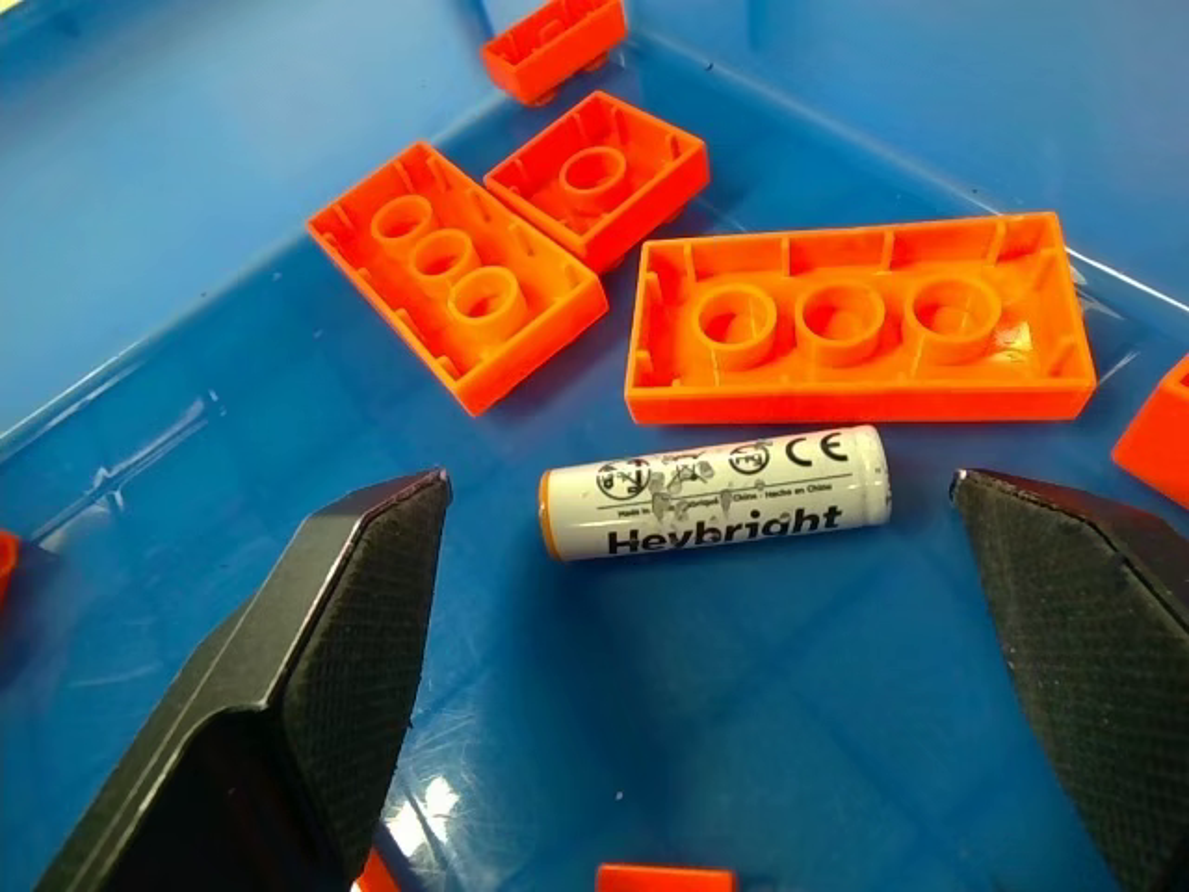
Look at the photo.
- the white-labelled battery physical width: 14 millimetres.
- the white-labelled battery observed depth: 103 millimetres.
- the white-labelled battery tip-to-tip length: 48 millimetres.
